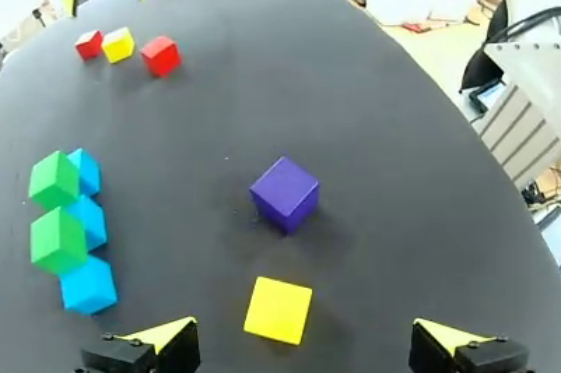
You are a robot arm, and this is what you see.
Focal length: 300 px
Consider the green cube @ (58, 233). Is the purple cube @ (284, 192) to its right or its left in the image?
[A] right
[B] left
A
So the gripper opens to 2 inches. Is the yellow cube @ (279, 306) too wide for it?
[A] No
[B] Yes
A
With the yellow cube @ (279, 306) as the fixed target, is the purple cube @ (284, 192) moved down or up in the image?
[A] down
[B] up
A
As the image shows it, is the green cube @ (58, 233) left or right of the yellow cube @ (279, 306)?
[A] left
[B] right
A
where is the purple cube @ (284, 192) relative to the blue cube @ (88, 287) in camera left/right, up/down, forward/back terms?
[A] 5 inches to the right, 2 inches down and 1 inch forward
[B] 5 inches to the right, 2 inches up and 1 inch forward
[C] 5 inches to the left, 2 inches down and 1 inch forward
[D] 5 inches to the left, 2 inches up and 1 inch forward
B
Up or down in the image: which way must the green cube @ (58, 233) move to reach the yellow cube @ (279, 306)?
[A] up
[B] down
B
